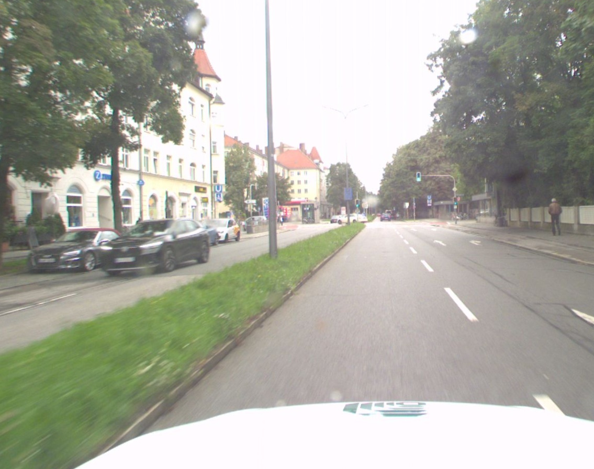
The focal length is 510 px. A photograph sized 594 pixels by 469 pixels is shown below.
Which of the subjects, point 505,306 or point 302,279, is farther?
point 302,279

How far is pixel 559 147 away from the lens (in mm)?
26307

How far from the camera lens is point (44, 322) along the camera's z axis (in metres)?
8.59

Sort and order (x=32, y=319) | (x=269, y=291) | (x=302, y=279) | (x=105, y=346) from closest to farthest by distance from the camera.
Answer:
(x=105, y=346) → (x=269, y=291) → (x=32, y=319) → (x=302, y=279)

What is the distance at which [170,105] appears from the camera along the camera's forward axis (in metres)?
26.2

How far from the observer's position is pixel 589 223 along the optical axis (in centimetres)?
2329

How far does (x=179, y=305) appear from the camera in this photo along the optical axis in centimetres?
654

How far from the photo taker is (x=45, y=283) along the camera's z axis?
50.4 ft

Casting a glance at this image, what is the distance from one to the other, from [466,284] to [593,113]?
14964 mm

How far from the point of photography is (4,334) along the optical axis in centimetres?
780

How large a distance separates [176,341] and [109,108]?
24.4m

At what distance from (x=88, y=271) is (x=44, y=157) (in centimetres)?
386

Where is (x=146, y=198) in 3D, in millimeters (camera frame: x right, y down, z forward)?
(-12189, -3079, 45451)

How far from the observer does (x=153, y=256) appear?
15.7 m

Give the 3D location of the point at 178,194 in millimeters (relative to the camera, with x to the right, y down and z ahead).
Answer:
(-11051, -4010, 52177)

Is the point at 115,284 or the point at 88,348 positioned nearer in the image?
the point at 88,348

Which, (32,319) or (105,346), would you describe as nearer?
(105,346)

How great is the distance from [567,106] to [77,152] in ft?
76.1

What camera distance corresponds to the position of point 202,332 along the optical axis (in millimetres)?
5501

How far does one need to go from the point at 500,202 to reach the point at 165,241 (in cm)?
3271

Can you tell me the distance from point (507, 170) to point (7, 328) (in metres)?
35.3

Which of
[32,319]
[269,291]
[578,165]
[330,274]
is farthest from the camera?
[578,165]

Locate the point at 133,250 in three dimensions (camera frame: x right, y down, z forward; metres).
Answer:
(-4.58, 0.41, 15.77)
